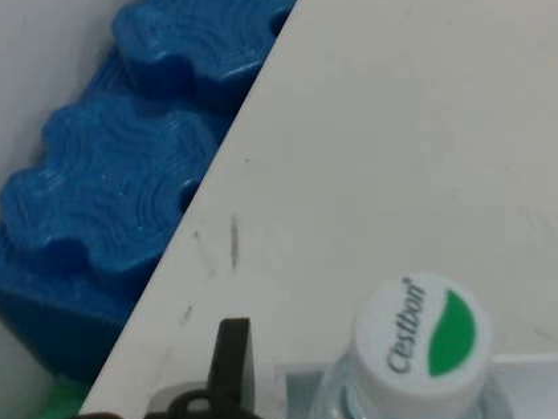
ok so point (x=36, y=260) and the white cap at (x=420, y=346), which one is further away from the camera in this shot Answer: Point (x=36, y=260)
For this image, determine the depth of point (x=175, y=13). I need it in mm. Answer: 547 mm
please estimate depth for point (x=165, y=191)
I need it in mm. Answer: 468 mm
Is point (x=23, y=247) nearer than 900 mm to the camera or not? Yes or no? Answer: Yes
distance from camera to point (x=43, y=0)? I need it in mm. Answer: 516 mm
